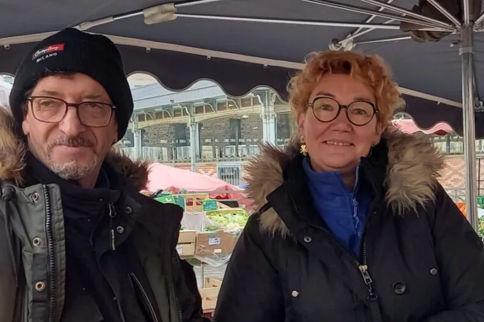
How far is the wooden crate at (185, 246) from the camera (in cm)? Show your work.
Edge pixels: (187, 230), (187, 258)
Physical size ≈ 31.4 cm
Size in pixels = 258 − 230 = 28 px
Focal length ≈ 640 px
Depth = focal length × physical size ÷ size in pixels = 640 × 31.4 ÷ 28 = 717.7 cm
